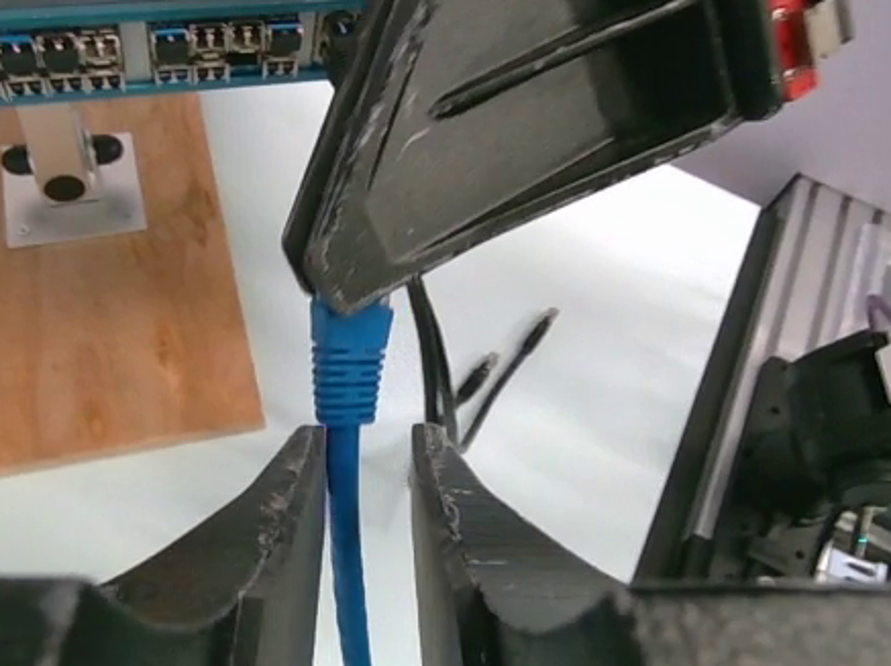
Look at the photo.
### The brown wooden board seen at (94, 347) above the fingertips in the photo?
Yes.

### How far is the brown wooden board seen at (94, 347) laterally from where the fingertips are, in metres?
Should be 0.19 meters to the left.

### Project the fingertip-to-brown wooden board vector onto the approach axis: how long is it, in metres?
I'd say 0.27 meters.

